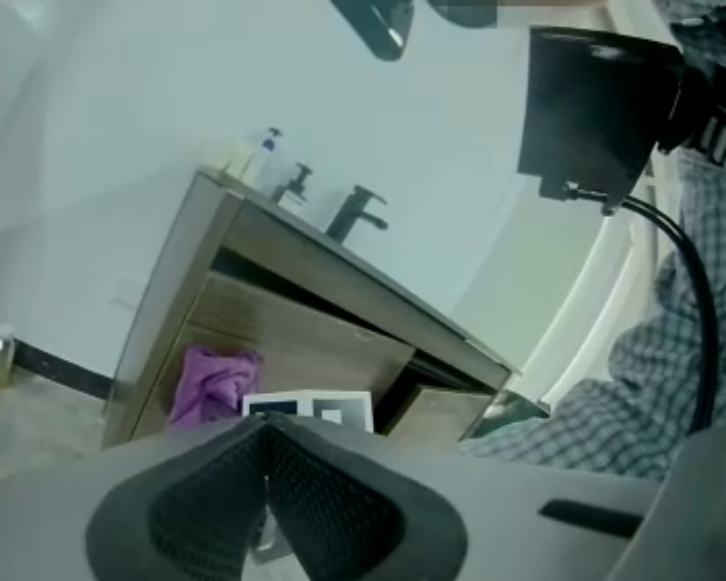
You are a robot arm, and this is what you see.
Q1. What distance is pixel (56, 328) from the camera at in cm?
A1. 57 centimeters

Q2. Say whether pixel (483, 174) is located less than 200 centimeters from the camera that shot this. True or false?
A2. True

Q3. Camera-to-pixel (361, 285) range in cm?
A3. 40 centimeters

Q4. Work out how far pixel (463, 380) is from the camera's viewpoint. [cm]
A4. 66 centimeters

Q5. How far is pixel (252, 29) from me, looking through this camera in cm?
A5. 58 centimeters

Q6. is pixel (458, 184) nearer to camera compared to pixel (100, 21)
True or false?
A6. False

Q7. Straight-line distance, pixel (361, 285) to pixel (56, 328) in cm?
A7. 84 centimeters

